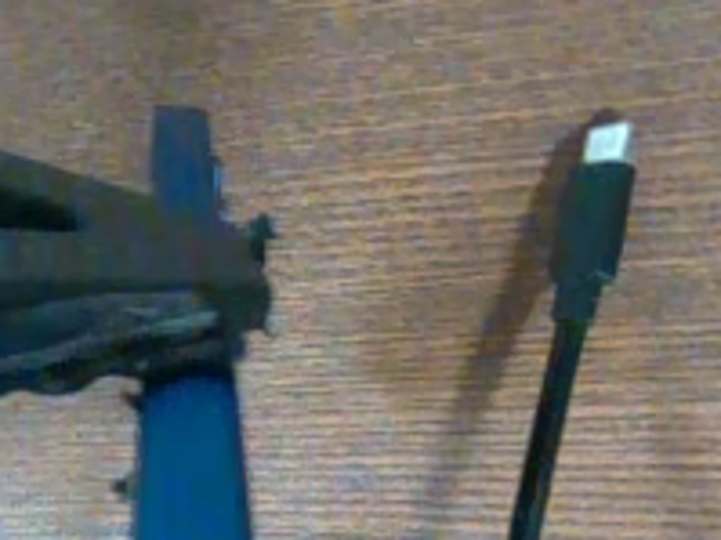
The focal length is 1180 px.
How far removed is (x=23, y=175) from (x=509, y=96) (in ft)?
0.387

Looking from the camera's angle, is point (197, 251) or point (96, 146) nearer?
point (197, 251)

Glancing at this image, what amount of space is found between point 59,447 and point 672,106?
0.128 metres

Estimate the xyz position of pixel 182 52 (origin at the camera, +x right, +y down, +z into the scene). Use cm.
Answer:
(-3.4, -4.0, 22.1)

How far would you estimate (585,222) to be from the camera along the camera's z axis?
187mm

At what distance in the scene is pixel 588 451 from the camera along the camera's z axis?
0.638 ft

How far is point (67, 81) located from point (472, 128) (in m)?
0.082

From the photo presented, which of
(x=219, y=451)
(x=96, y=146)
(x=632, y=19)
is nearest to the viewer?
(x=219, y=451)

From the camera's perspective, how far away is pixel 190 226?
0.099 meters

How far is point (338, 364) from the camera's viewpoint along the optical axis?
0.685ft

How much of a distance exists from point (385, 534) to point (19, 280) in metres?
0.139

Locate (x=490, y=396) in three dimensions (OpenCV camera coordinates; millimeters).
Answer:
(21, 21, 200)

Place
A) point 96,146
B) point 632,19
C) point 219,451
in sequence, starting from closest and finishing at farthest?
point 219,451 → point 632,19 → point 96,146

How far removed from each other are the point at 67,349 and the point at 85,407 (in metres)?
0.151

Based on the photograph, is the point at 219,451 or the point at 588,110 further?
the point at 588,110

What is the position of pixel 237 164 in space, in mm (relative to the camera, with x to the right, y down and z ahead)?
(-23, -19, 217)

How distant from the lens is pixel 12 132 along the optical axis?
23.4cm

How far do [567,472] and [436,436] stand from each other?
22 millimetres

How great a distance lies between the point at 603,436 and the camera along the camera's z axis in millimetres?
193

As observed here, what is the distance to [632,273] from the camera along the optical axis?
0.193 m

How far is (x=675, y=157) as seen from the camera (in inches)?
7.54

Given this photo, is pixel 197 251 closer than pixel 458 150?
Yes

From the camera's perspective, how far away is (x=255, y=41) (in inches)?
8.51
